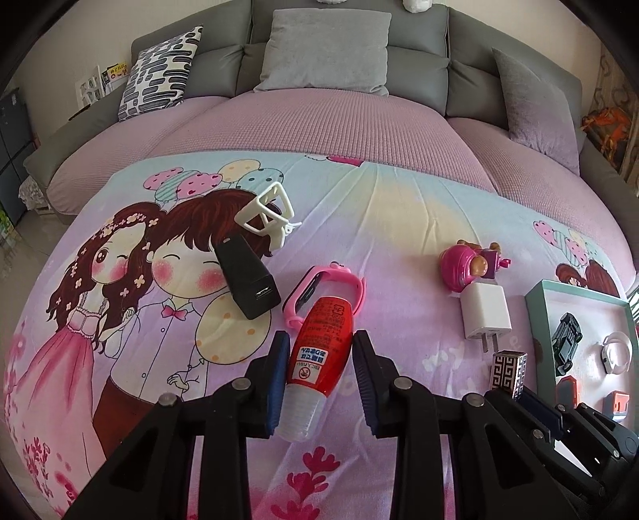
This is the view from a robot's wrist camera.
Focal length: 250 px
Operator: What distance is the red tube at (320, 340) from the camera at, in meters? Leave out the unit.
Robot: 0.11
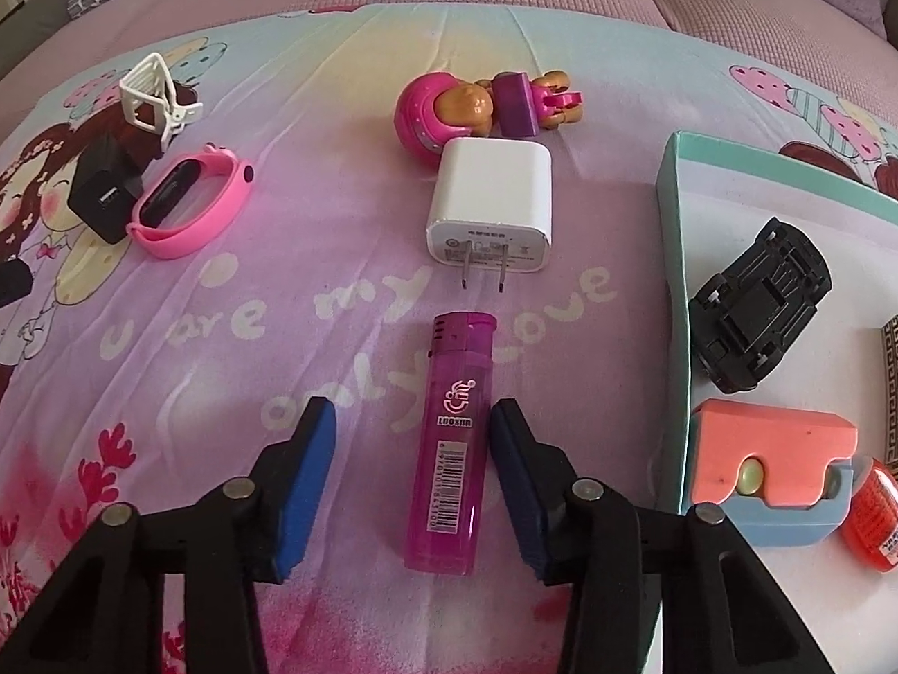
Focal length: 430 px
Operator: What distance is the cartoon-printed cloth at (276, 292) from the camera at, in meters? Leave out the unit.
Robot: 0.16
